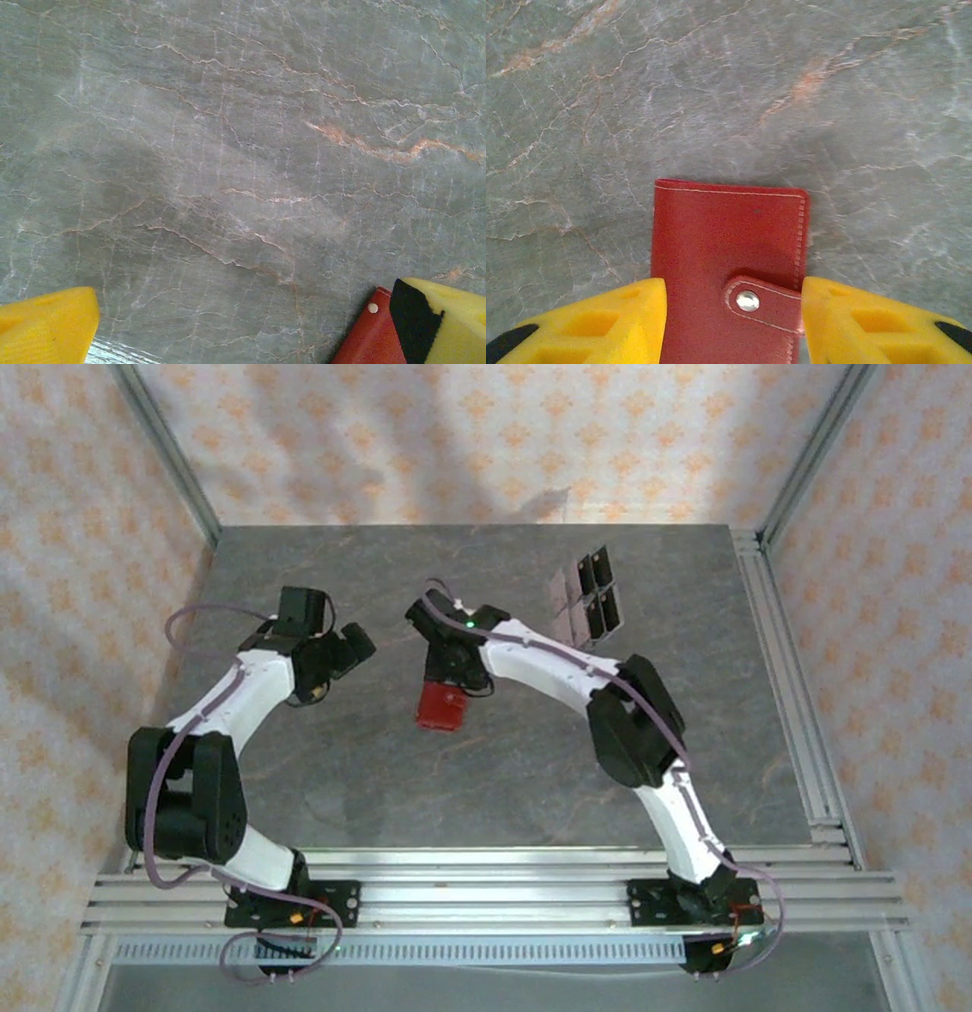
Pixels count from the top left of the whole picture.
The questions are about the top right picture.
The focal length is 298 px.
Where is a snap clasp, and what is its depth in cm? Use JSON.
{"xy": [748, 301], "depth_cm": 13.7}
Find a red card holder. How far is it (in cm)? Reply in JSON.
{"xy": [729, 236], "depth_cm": 14.1}
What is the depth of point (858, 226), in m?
0.140
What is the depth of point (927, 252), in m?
0.134
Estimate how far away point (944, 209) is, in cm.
13.1
